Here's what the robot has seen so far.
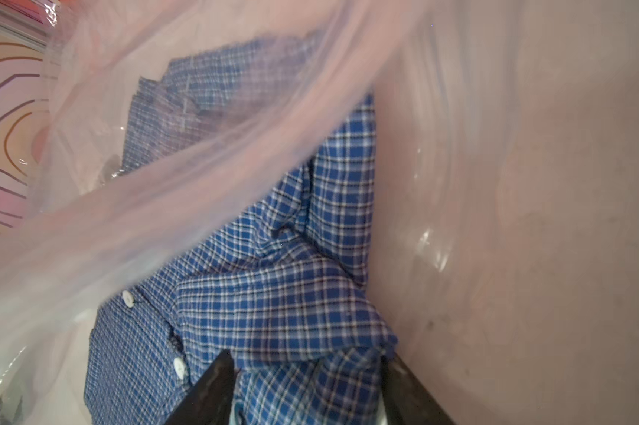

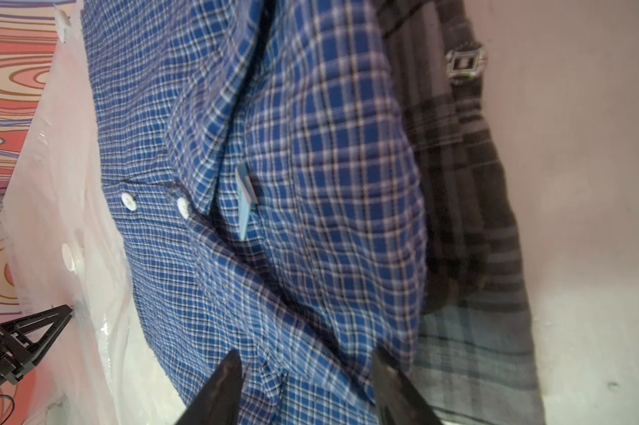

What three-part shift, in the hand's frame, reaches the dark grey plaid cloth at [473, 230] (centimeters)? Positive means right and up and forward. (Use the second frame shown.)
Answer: 6.3, 4.2, 2.2
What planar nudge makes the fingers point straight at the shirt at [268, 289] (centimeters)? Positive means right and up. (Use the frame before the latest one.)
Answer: -1.9, 1.2
